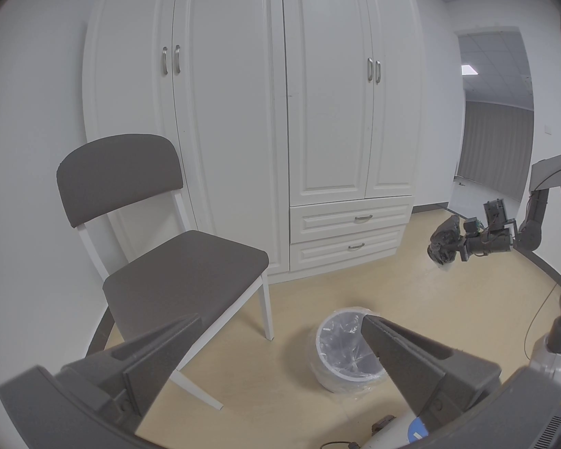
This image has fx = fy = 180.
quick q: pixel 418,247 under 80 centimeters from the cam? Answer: no
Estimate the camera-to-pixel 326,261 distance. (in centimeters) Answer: 96.8
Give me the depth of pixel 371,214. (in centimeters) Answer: 88.2
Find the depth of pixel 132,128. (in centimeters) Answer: 47.4
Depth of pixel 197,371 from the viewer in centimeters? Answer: 51.1
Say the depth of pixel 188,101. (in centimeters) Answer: 49.6
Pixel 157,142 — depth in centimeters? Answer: 47.3
